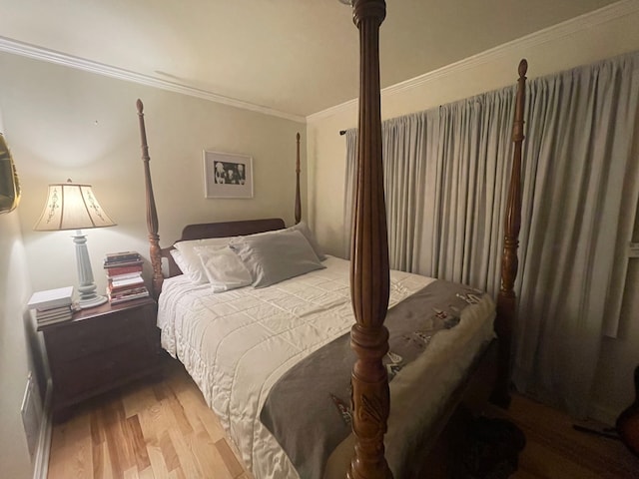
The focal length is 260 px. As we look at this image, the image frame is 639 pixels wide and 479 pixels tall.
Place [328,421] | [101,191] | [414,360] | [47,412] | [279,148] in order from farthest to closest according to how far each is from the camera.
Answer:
1. [279,148]
2. [101,191]
3. [47,412]
4. [414,360]
5. [328,421]

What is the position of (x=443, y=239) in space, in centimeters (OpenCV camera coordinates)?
(103, 0, 216)

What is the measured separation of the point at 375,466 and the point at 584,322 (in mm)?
1754

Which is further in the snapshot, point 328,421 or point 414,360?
point 414,360

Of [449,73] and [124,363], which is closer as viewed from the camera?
[124,363]

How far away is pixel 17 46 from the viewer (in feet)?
5.28

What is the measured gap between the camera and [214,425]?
1.56 meters

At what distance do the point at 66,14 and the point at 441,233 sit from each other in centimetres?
274

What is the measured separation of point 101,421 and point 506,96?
3348 millimetres

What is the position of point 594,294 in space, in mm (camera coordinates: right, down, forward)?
(1616, 326, 1529)

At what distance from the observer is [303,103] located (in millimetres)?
2734

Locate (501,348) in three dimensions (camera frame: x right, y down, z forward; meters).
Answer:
(1.15, 0.69, 1.64)

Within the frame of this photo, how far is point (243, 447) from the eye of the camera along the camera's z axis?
953 millimetres

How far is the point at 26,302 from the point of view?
1.58m

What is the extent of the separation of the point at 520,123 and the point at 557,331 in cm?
133

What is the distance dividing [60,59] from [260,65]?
131 cm

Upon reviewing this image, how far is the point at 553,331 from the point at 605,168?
1.03 meters

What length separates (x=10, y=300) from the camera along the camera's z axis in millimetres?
1253

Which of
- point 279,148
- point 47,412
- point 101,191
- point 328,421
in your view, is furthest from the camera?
point 279,148

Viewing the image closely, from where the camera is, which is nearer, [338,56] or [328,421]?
[328,421]

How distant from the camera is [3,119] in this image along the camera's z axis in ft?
5.27

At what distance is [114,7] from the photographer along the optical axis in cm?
134

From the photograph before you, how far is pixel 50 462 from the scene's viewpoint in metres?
1.34
